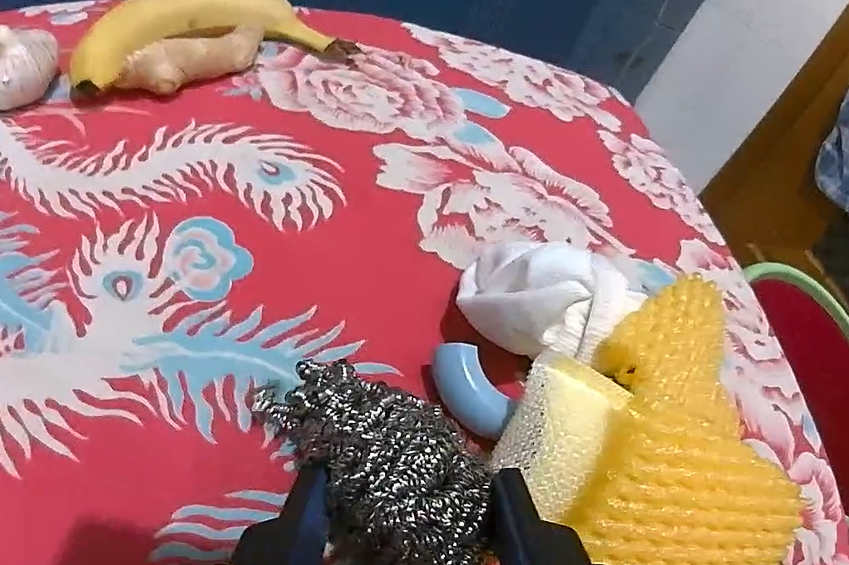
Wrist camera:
[request] Which is safer from a crop that removes the bottom part of the photo, the pale yellow sponge near column 558, row 426 or the banana near column 202, row 7?
[reply] the banana
[request] If a portrait-mode effect kept the foreground crisp and blurred the background, which of the ginger root near column 160, row 66 or the pale yellow sponge near column 558, row 426 would end up sharper?
[reply] the pale yellow sponge
[request] Where would the banana near column 202, row 7 land, top or bottom, once the image is given a quarter-turn counterclockwise?
[reply] bottom
[request] If the photo were cut vertically halfway between the ginger root near column 160, row 66 and the white tissue near column 530, row 295, would the ginger root near column 160, row 66 be on the right or left piece?
[reply] left
[request] If the arm slides the pale yellow sponge near column 558, row 426 to the right in the image, does that move it toward or away from the banana near column 202, row 7?
[reply] away from
[request] Which side of the ginger root near column 160, row 66 needs a block so the white tissue near column 530, row 295 can't slide sideways into it, left or right, from the camera's view?
[reply] right
